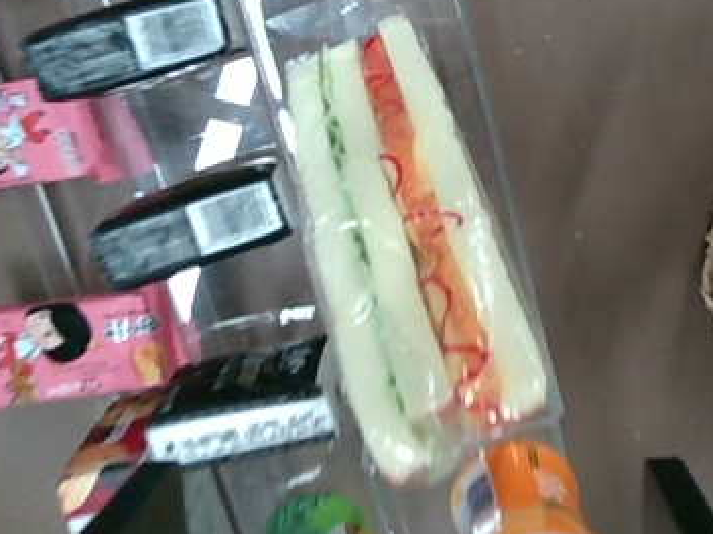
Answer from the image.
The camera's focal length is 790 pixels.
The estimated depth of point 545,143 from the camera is 16.6 in.
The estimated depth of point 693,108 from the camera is 16.1 in.
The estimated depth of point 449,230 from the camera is 8.7 in.
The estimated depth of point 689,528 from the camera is 4.3 in.
